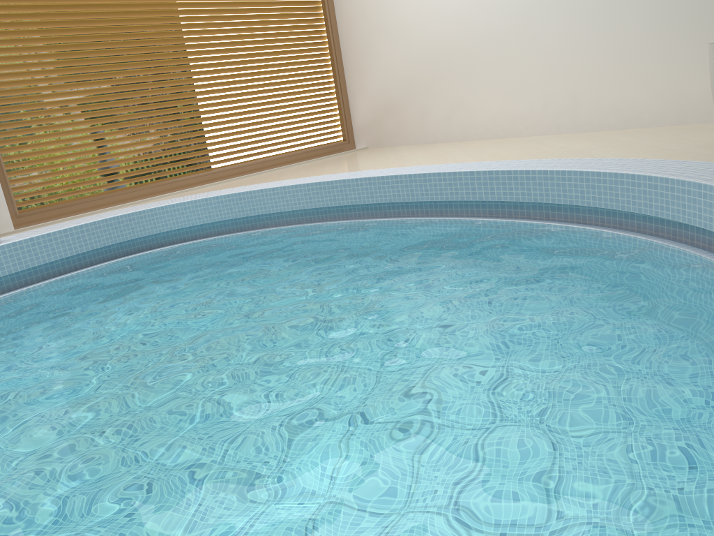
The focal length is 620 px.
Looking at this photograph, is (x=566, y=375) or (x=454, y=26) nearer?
(x=566, y=375)

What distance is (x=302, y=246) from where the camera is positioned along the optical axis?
13.8 feet

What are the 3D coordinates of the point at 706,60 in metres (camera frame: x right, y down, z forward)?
(2.84, -1.69, 5.03)

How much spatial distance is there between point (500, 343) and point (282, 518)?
3.49 feet

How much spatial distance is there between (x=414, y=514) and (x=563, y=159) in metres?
3.04

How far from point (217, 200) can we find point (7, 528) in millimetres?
3554

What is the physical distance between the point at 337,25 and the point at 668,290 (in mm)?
6342

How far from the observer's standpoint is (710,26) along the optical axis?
494cm

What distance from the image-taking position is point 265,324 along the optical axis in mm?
2780

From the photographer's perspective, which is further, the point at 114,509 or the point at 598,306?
the point at 598,306

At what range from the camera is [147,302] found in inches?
135

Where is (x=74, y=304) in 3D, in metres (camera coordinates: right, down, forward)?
(-1.66, 0.22, 3.64)

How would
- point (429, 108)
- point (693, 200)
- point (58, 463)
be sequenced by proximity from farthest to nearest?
point (429, 108) > point (693, 200) > point (58, 463)

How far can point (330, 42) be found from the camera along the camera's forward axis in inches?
305

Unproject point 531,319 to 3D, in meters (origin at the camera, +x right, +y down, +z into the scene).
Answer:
(0.67, 0.20, 2.36)

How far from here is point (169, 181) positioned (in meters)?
6.39

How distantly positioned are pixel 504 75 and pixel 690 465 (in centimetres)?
555

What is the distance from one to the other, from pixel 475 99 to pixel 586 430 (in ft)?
18.3

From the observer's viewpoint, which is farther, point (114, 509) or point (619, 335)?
point (619, 335)

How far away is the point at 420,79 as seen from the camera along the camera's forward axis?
710 cm

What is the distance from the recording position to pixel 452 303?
2661 millimetres

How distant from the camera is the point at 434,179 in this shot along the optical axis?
14.1ft

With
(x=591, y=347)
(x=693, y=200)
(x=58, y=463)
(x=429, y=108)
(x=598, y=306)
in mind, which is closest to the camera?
(x=58, y=463)
